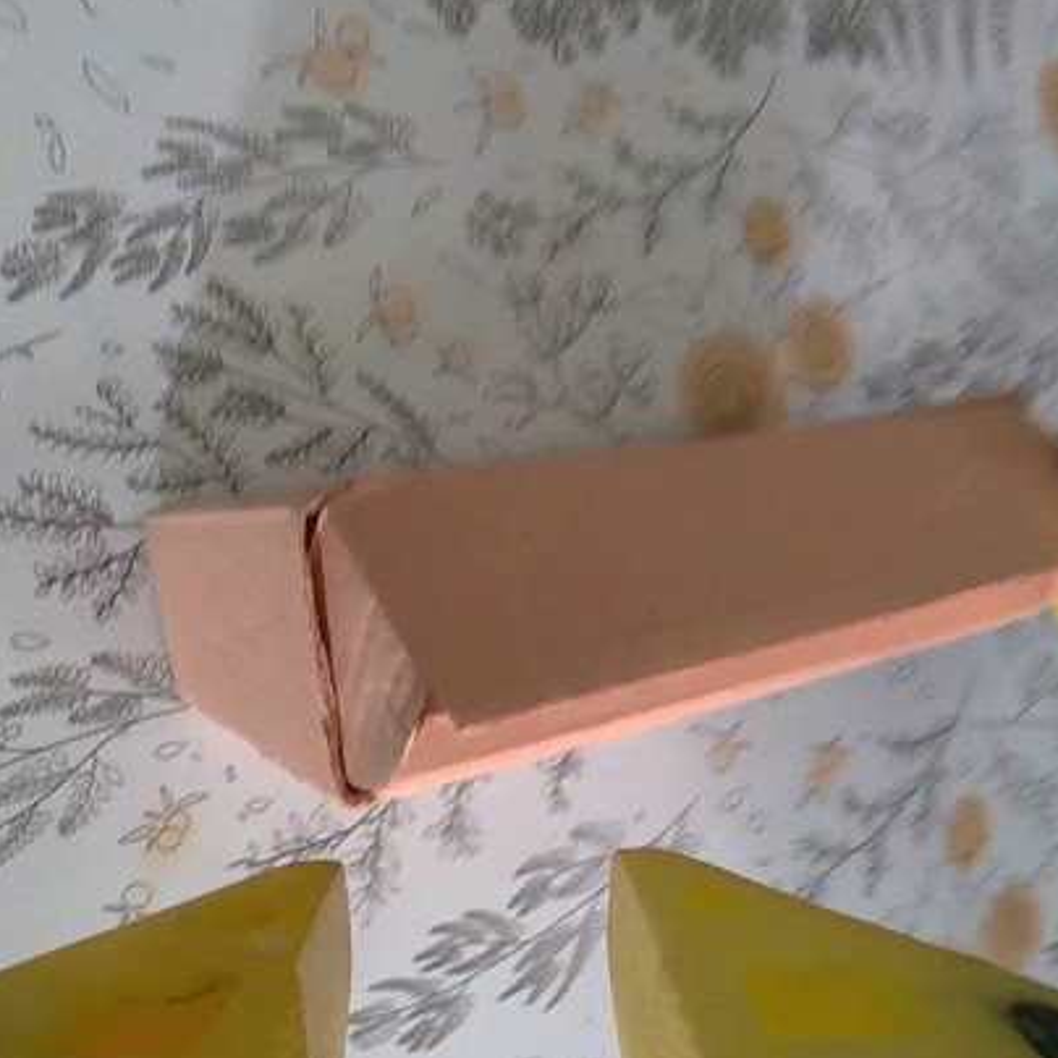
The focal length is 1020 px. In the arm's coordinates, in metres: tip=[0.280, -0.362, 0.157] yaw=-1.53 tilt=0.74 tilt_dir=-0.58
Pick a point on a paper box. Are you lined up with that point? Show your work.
Paper box: at (396, 635)
Going straight down, the gripper lands at: (170, 774)
Error right in the image ~ 0.001 m
Error up in the image ~ 0.026 m
Image right, in the arm's axes = (cos(yaw), sin(yaw)) = (cos(-1.53), sin(-1.53)) = (0.041, -0.999)
Image up, in the arm's axes = (-sin(yaw), cos(yaw)) = (0.999, 0.041)
Move = error right * image right + error up * image up = 0.001 * (0.041, -0.999) + 0.026 * (0.999, 0.041) = (0.026, 0.000) m
Goal = tip + move = (0.280, -0.362) + (0.026, 0.000) = (0.306, -0.362) m
Length of the move = sqrt(0.026**2 + 0.000**2) = 0.026 m
Lined up (within 0.02 m)? 0.026 >= 0.02, so no
